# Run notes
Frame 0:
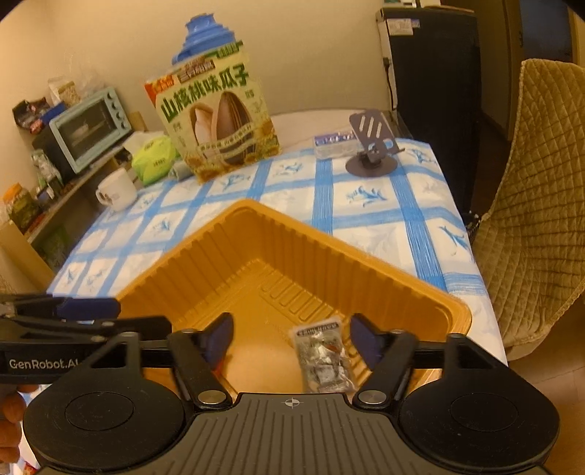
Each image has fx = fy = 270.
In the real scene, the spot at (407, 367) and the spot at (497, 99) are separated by 2881 millimetres, point to point.
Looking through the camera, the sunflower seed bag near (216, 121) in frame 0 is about 458 millimetres away.
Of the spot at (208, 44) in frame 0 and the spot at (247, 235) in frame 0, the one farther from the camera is the spot at (208, 44) in frame 0.
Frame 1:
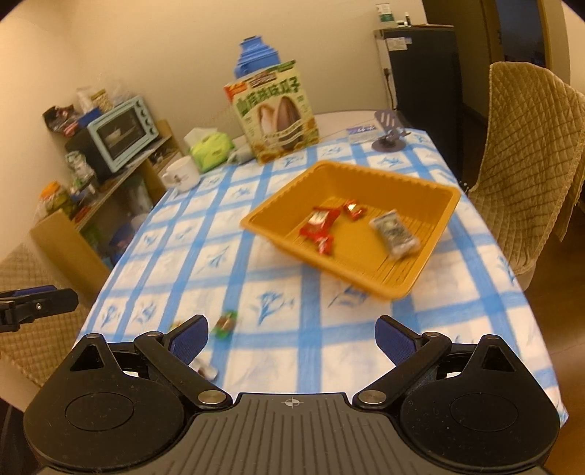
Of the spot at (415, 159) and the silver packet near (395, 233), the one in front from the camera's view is the silver packet near (395, 233).
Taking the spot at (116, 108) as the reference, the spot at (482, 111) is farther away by 1002 millimetres.
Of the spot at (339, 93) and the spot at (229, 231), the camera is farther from the spot at (339, 93).
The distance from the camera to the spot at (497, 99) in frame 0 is 1695 millimetres.
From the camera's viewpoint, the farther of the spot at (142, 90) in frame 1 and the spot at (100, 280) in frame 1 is the spot at (142, 90) in frame 1.
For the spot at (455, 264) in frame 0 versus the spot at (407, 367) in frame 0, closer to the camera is the spot at (407, 367) in frame 0.
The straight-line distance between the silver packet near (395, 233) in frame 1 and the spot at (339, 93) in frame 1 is 1109 millimetres.
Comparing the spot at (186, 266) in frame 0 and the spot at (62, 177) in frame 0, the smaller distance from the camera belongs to the spot at (186, 266) in frame 0.
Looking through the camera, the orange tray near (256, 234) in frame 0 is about 313 millimetres away.
